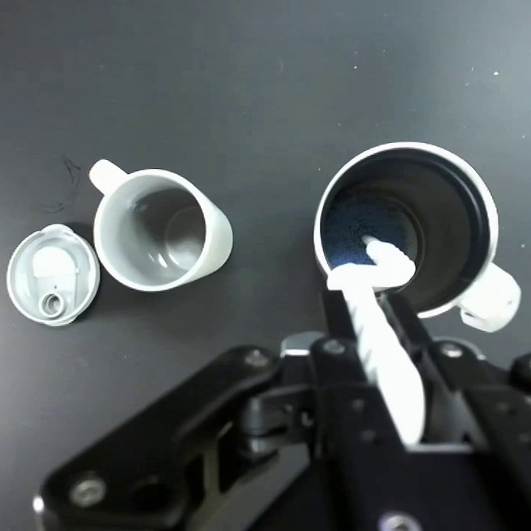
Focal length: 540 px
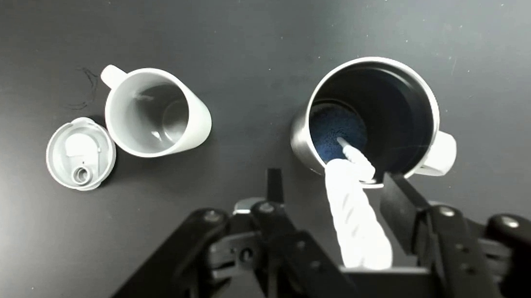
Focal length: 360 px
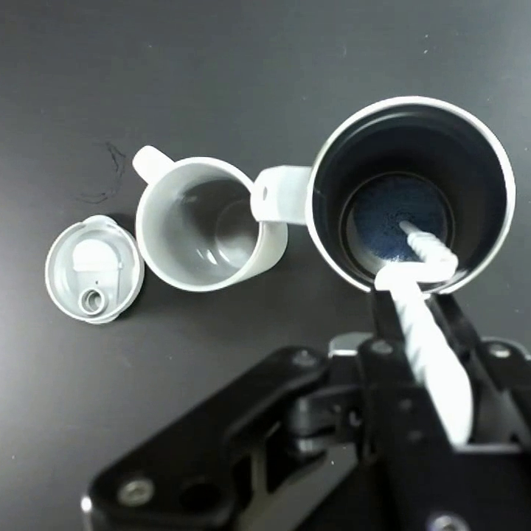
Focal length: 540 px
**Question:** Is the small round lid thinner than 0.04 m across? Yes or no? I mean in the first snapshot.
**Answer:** no

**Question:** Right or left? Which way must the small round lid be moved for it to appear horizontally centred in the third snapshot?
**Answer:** right

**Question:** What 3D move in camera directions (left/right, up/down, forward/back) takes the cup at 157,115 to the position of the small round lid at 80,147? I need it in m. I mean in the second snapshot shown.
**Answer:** 0.105 left, then 0.039 down, then 0.015 forward

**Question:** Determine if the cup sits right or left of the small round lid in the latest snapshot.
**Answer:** right

